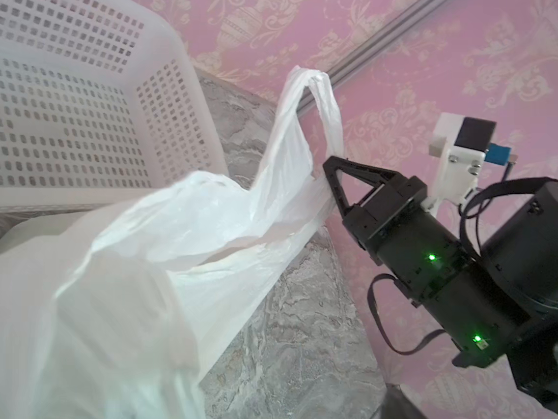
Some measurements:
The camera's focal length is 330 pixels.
Input: Camera distance of the spot at pixel x=88, y=94, in centimeters? Tell me briefly.
Output: Depth: 44.1cm.
Input: Can you measure the spot at pixel x=174, y=115 to the spot at pixel x=88, y=94, in centimeters? Tell me briefly.
Output: Around 11.6cm, point to point.
Input: How far away from the viewer does the spot at pixel x=41, y=154 sit, in centimeters? Tell me briefly.
Output: It's about 35.8cm away.
Input: Give an estimate of the distance between the spot at pixel x=341, y=418 and the spot at pixel x=480, y=364. Give it in centimeters. Tell me briefly.
Output: The distance is about 40.6cm.
Input: Farther one, the spot at pixel x=341, y=418 or the spot at pixel x=332, y=255? Tell me briefly.
Output: Probably the spot at pixel x=332, y=255.
